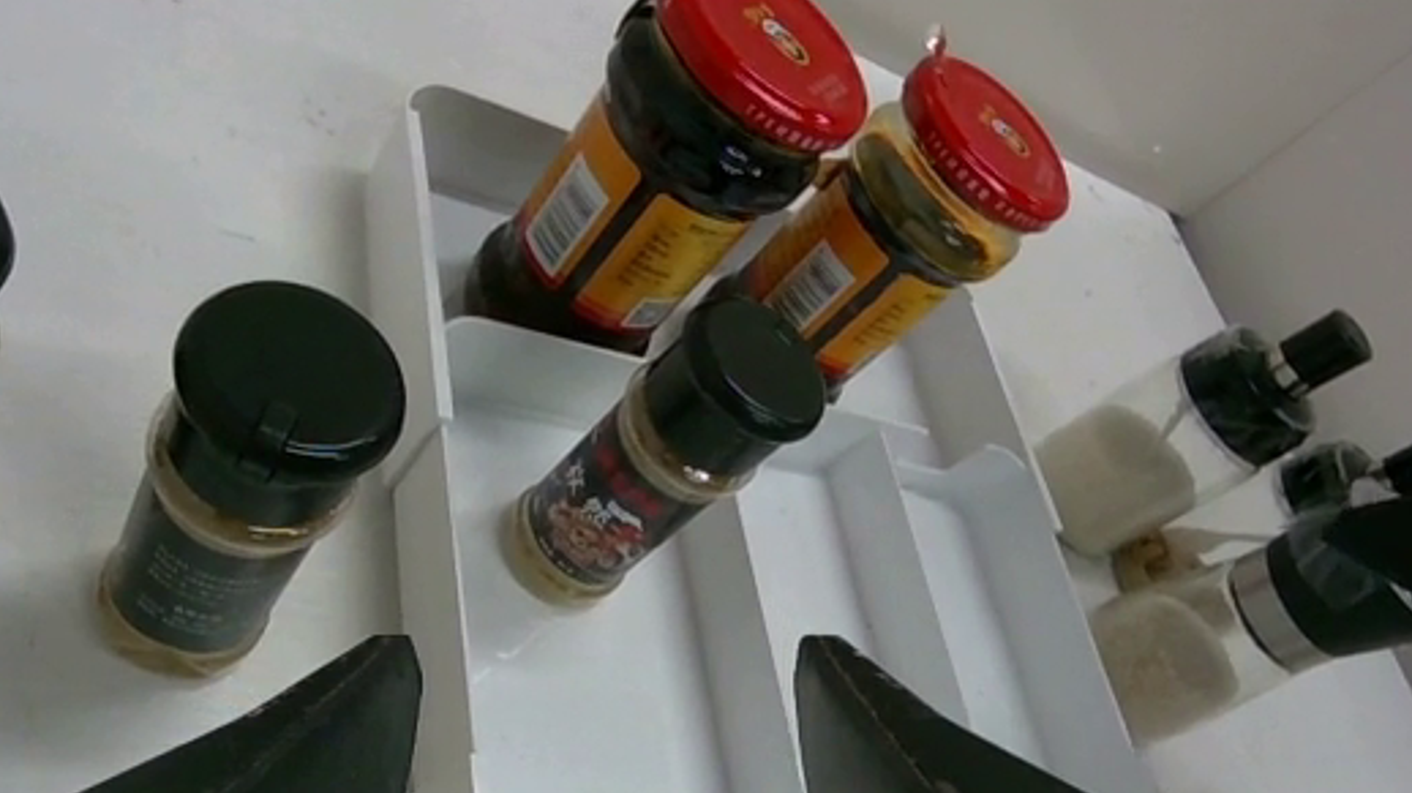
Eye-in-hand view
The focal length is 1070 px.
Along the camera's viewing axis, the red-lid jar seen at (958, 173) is 31.0 cm out.
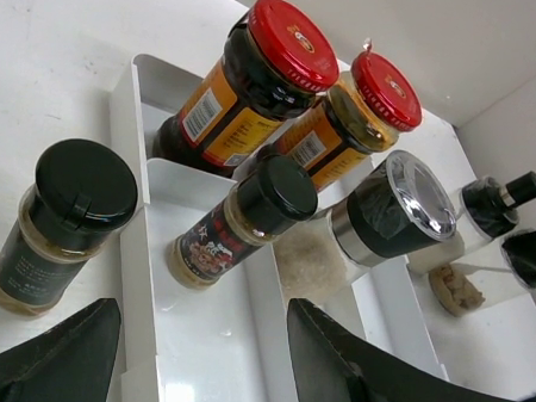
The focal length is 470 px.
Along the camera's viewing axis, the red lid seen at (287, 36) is 26.2 cm out.
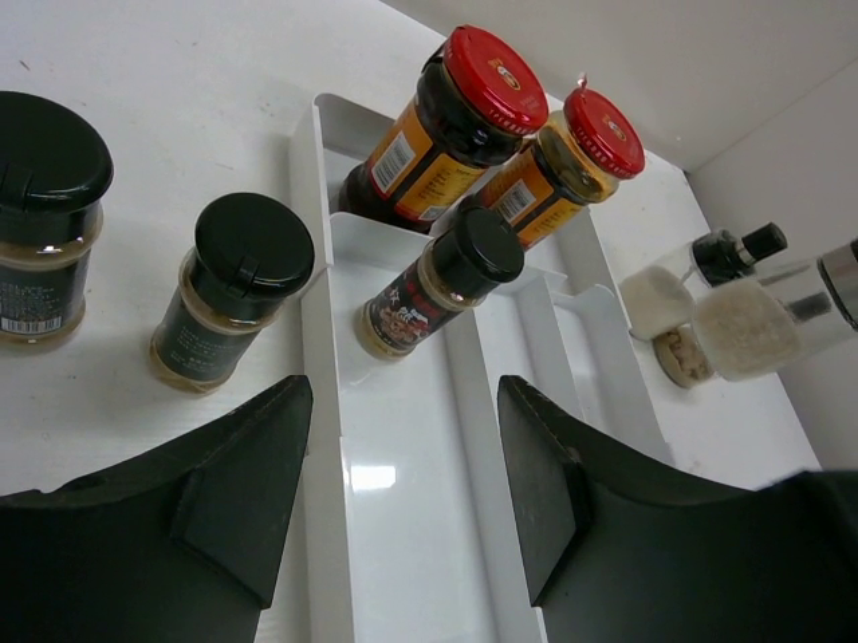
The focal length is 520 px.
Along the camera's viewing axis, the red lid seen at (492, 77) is 25.6 cm out.
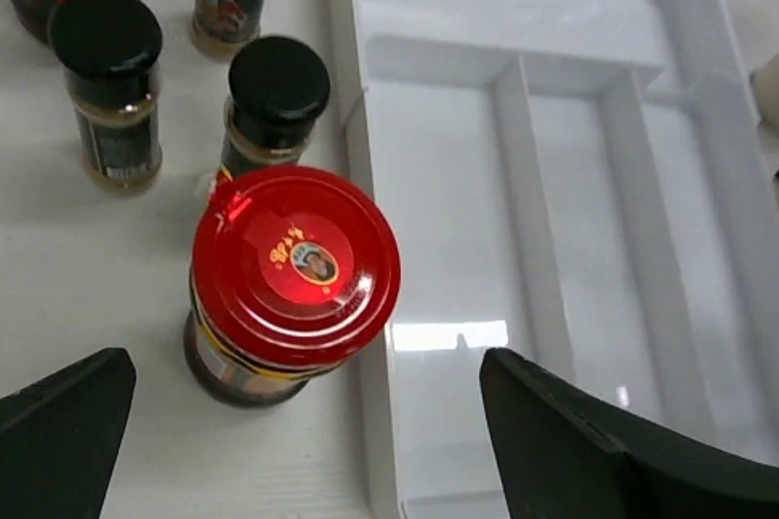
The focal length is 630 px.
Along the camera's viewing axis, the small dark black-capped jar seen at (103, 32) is 23.1 cm out.
